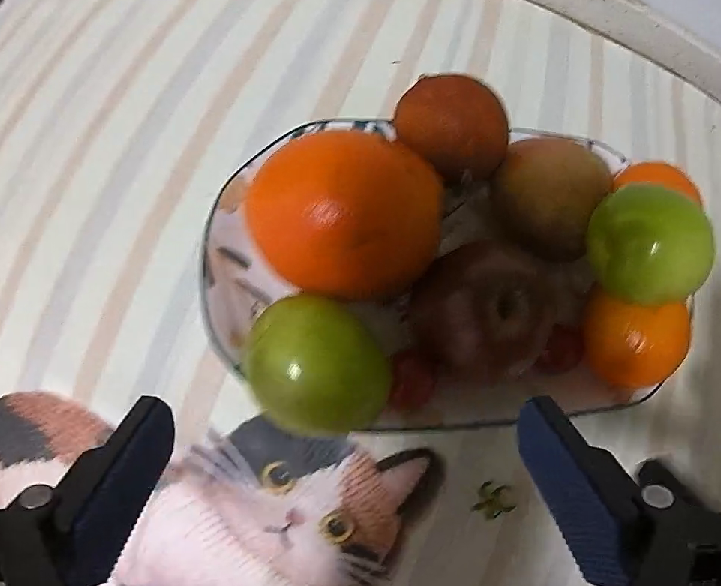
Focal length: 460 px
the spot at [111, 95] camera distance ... 25.7cm.
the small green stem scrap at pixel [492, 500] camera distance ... 21.7cm.
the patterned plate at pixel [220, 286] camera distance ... 20.9cm.
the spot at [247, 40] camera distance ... 27.5cm.
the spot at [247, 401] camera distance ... 22.1cm.
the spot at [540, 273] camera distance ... 18.4cm.
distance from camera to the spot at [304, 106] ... 26.4cm.
